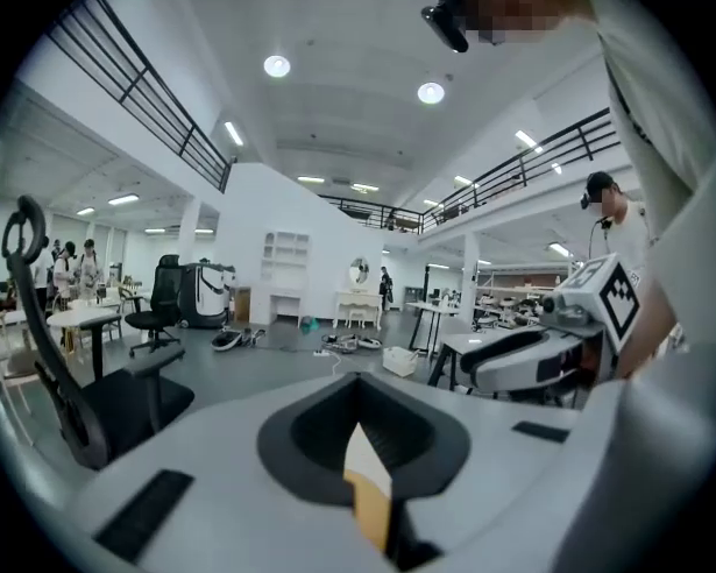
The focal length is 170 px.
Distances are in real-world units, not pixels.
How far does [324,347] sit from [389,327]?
200.0 cm

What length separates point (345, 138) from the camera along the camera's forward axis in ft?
16.99

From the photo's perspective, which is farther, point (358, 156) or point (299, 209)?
point (358, 156)

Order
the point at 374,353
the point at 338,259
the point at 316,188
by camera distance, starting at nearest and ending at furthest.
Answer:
the point at 374,353, the point at 338,259, the point at 316,188

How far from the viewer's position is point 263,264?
3.54 metres

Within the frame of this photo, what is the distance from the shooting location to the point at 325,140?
17.447 feet

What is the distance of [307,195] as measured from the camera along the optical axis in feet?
12.15

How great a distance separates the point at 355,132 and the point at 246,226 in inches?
189.85

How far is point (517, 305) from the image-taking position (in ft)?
8.58

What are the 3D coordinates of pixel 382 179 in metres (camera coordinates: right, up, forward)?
(1.124, 4.948, 7.377)

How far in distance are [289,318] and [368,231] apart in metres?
2.77

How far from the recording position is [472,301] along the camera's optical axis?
11.377 feet

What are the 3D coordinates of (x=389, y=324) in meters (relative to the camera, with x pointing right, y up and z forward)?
(0.806, -0.975, 4.405)

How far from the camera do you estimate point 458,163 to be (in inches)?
202.31

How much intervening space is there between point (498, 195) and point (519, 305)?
8.460ft

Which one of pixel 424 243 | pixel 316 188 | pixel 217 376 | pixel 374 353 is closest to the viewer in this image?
pixel 217 376

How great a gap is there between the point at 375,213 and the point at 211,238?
604.5 centimetres

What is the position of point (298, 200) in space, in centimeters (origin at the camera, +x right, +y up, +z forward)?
(-134.9, 195.0, 366.0)

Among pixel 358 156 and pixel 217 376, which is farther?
pixel 358 156

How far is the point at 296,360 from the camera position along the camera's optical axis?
6.497 feet

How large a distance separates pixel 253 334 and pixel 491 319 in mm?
4470

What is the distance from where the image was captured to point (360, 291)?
394.4 cm
